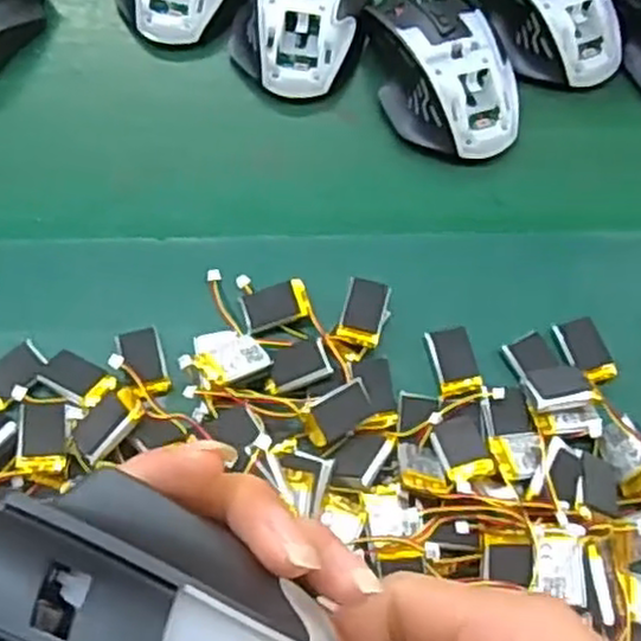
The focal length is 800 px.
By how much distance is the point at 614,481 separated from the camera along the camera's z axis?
0.357m

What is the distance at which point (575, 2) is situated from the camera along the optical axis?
1.510ft

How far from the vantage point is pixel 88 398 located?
364mm

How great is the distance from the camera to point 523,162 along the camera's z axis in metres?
0.446

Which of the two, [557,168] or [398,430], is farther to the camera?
[557,168]

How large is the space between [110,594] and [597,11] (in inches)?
17.05

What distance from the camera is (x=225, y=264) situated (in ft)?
1.323

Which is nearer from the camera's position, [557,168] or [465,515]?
[465,515]

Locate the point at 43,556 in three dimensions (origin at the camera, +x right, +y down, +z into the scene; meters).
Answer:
(-0.056, 0.048, 0.164)

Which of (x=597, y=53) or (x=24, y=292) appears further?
(x=597, y=53)

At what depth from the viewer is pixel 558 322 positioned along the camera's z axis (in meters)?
0.395

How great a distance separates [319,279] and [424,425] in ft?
0.307

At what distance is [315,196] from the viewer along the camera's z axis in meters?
0.436

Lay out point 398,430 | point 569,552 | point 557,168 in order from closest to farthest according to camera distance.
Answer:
point 569,552 → point 398,430 → point 557,168

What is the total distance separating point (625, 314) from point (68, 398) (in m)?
0.274

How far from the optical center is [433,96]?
0.429 metres

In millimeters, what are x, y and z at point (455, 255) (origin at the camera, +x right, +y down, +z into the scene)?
(70, -34, 417)

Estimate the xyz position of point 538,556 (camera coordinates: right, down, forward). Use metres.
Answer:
(0.089, 0.096, 0.332)

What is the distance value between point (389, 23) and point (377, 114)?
1.97 inches

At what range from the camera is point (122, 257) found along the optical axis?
0.399m

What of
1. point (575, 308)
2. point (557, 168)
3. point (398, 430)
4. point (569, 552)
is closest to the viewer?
point (569, 552)
